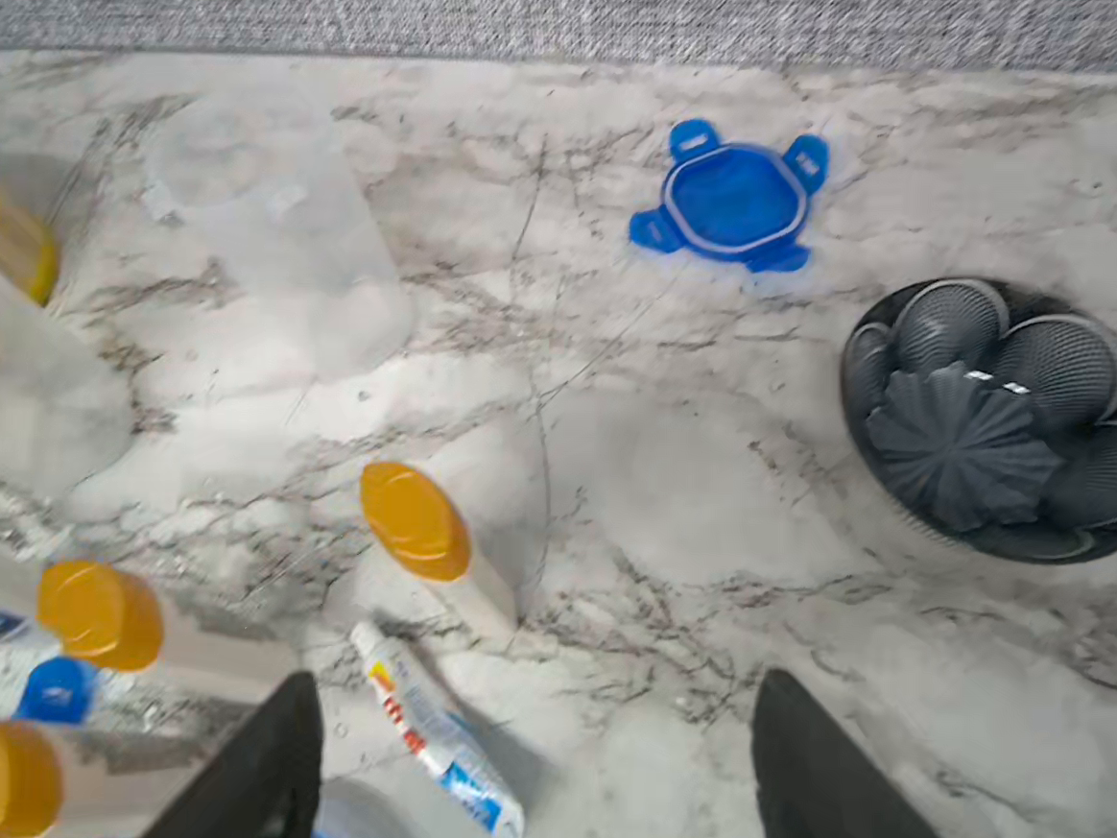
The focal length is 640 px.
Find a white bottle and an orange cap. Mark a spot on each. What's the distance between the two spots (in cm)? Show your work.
White bottle: at (119, 623), depth ≈ 19.7 cm
Orange cap: at (414, 519), depth ≈ 19.8 cm
Gap in the image plane ≈ 9.5 cm
Depth gap = 19.8 − 19.7 = 0.1 cm
Straight-line distance = √(gap in the image plane² + depth gap²) = √(9.5² + 0.1²) = 9.5 cm
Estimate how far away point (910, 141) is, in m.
0.399
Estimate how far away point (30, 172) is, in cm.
52.5
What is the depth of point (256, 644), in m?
0.266
